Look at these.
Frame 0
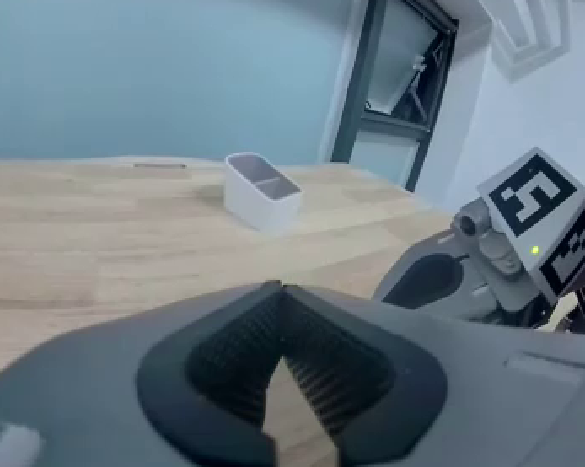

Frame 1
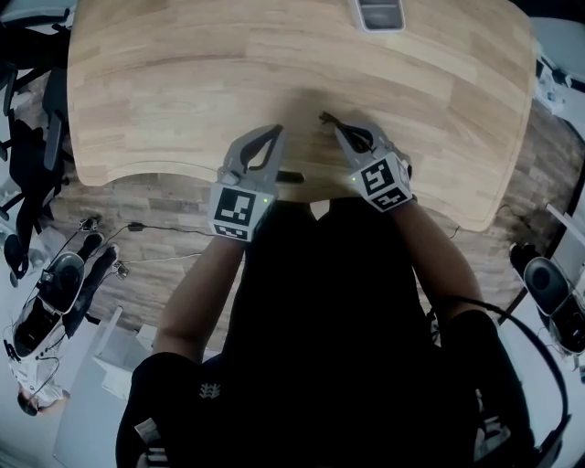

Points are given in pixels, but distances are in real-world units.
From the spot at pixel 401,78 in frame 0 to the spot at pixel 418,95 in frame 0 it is 19.9 centimetres.
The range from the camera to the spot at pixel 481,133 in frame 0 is 169.5 centimetres.
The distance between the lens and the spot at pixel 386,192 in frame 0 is 73.0 centimetres.
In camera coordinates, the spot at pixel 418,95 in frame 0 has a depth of 167.1 centimetres.
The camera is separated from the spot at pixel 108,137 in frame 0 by 76.6 centimetres.
